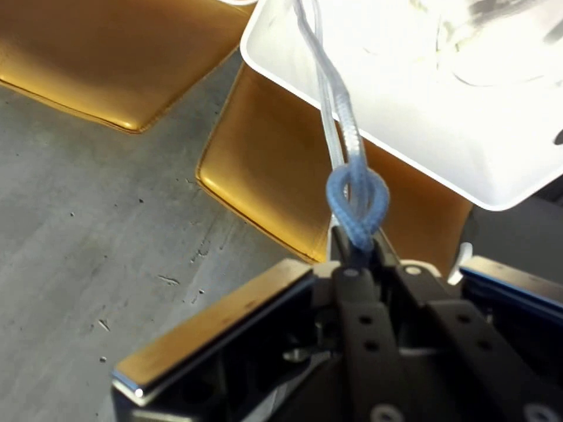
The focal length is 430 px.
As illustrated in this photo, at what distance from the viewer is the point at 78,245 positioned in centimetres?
50.3

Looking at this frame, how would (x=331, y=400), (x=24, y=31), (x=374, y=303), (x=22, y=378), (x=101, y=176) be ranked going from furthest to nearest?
(x=101, y=176) > (x=24, y=31) > (x=22, y=378) > (x=374, y=303) > (x=331, y=400)

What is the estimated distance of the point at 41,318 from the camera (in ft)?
1.43

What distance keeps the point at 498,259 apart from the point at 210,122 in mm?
872

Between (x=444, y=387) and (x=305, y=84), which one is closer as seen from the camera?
(x=444, y=387)

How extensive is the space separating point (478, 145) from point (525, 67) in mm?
118

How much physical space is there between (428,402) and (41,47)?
0.55 metres

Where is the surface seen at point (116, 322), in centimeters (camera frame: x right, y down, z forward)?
(-17.7, 12.1, 46.6)

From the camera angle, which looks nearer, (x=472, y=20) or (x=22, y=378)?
(x=22, y=378)

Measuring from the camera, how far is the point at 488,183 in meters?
0.58

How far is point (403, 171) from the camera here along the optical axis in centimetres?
62.6

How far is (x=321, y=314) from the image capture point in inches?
4.90

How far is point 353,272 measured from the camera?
0.13m

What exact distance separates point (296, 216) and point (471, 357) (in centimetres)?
44.5

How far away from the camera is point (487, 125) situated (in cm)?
63.1

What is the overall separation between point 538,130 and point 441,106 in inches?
5.21

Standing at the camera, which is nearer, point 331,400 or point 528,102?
point 331,400

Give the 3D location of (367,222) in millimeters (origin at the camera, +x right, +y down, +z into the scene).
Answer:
(31, 4, 153)

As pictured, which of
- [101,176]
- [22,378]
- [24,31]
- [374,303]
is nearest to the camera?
[374,303]

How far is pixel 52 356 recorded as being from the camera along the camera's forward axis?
419mm

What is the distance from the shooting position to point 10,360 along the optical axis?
402 millimetres

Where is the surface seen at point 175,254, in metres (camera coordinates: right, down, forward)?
(-0.136, 0.055, 0.553)

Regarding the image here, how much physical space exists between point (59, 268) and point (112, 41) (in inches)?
10.73
